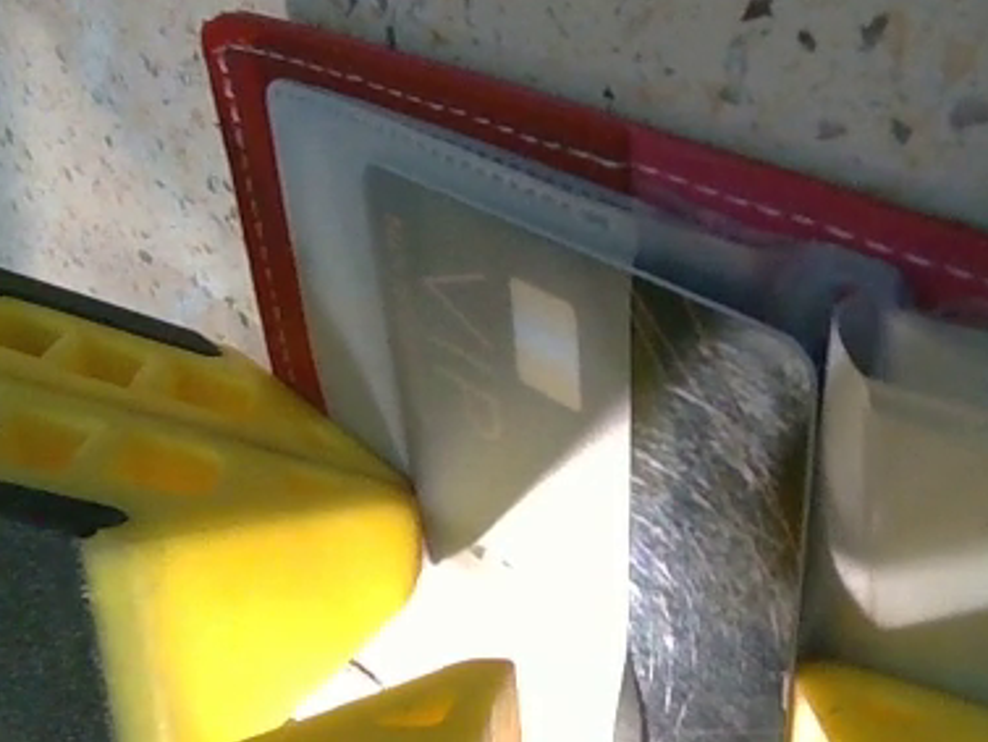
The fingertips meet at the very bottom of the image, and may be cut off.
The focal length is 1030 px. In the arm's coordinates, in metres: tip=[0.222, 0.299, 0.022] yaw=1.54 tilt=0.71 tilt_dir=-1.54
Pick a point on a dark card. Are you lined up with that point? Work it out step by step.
Dark card: at (711, 502)
Going straight down, the gripper lands at: (694, 667)
Gap right in the picture ~ 0.001 m
Gap up in the picture ~ 0.020 m
Picture right, in the arm's axes = (cos(yaw), sin(yaw)) = (cos(1.54), sin(1.54)) = (0.031, 1.000)
Picture up, in the arm's axes = (-sin(yaw), cos(yaw)) = (-1.000, 0.031)
Move = gap right * picture right + gap up * picture up = 0.001 * (0.031, 1.000) + 0.020 * (-1.000, 0.031) = (-0.020, 0.002) m
Goal = tip + move = (0.222, 0.299) + (-0.020, 0.002) = (0.202, 0.301) m
Distance to move = sqrt((-0.020)**2 + 0.002**2) = 0.02010 m
Lined up (within 0.02 m)? 0.02010 >= 0.02, so no
